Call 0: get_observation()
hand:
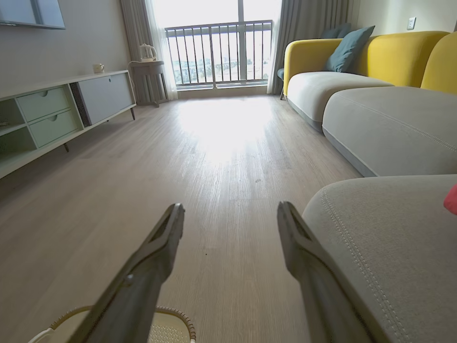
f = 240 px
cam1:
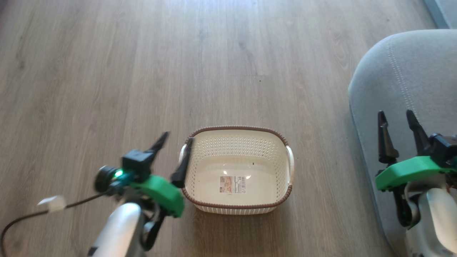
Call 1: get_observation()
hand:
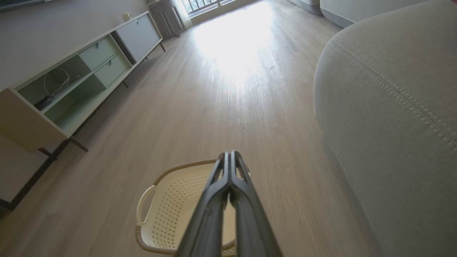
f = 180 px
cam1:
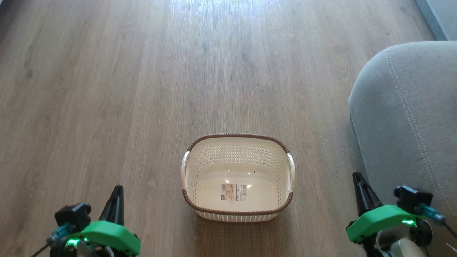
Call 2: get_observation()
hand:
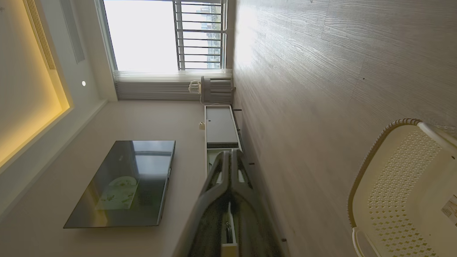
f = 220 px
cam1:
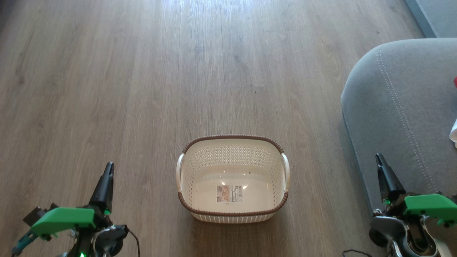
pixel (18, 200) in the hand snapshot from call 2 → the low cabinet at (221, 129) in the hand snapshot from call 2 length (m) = 2.12
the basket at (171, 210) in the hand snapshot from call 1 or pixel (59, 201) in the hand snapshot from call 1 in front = basket at (171, 210) in the hand snapshot from call 1
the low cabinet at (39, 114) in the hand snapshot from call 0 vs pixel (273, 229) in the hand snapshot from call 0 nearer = pixel (273, 229) in the hand snapshot from call 0
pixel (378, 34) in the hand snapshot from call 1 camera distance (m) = 0.31
